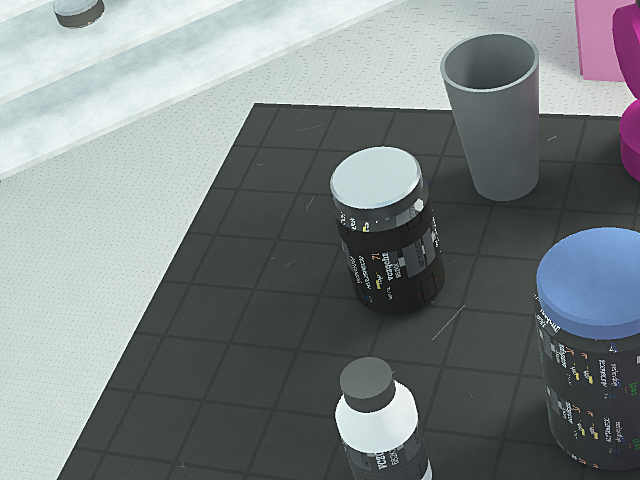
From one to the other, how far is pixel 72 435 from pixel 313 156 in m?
0.87

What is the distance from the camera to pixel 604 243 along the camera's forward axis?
707 mm

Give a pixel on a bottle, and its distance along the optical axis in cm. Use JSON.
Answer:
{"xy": [380, 424], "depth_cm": 72.0}

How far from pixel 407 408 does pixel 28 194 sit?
5.051 feet

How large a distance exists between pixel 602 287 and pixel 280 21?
5.707 feet

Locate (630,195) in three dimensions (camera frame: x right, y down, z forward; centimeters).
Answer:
(22.3, -3.2, 91.8)

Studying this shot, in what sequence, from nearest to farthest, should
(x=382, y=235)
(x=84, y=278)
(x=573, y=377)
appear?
(x=573, y=377) → (x=382, y=235) → (x=84, y=278)

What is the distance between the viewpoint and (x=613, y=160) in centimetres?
94.8

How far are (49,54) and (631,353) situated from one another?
1.67 m

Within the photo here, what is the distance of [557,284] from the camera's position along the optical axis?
0.69m

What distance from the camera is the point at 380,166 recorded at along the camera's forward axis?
834mm

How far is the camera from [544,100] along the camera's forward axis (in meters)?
2.06

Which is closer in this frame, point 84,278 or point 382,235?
point 382,235

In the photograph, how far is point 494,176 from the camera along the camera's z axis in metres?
0.92

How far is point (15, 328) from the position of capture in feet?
6.33

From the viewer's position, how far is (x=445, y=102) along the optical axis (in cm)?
210.5

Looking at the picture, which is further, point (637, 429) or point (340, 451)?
point (340, 451)

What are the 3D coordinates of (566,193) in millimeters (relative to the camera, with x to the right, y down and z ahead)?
(180, -34, 933)
